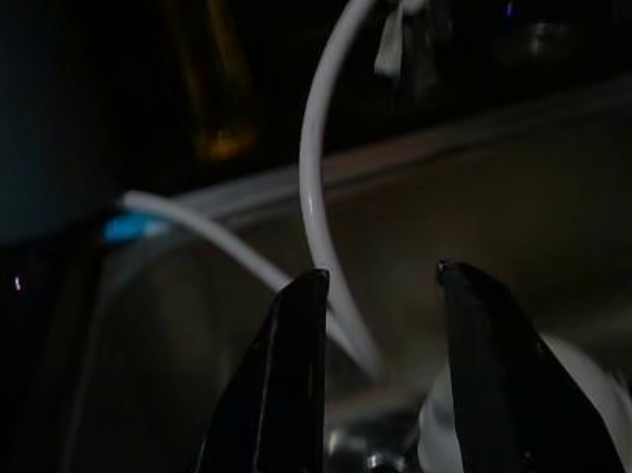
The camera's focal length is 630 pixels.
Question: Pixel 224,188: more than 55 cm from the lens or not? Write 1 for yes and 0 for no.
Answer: 0

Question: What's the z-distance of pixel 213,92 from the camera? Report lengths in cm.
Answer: It's 44.2 cm away.

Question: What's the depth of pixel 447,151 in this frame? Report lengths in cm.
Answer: 44.4 cm, roughly.

